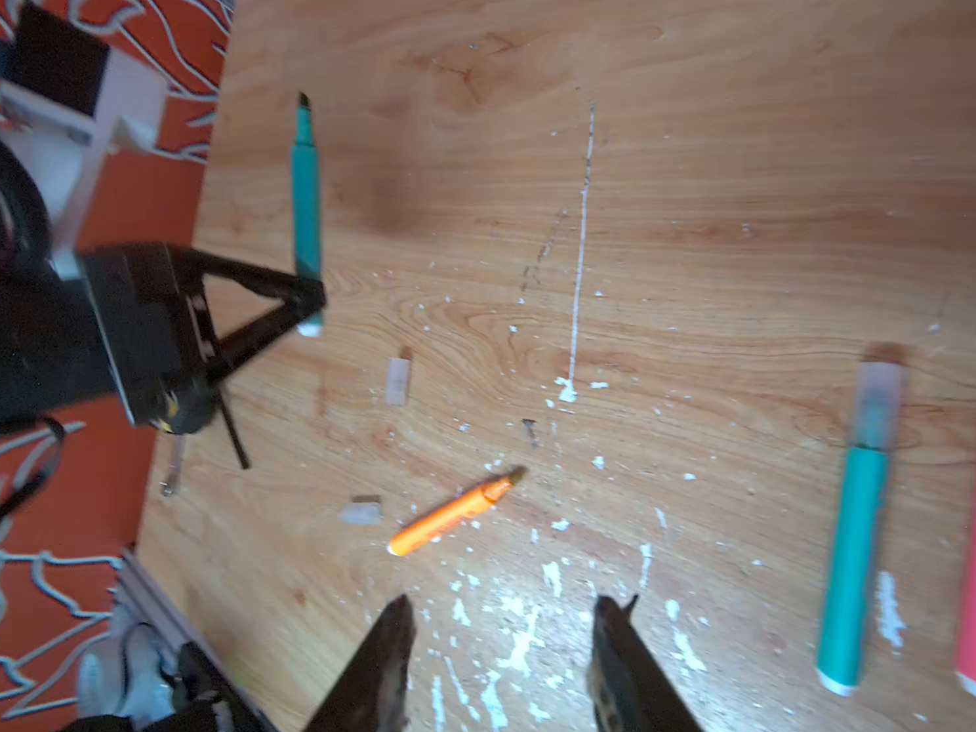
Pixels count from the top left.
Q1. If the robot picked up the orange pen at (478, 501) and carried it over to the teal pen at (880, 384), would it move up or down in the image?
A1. up

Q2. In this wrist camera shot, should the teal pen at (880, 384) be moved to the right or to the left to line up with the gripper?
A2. left

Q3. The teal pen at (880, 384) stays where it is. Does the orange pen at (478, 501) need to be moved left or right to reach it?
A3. right

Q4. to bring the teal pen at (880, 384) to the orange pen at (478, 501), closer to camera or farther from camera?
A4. farther

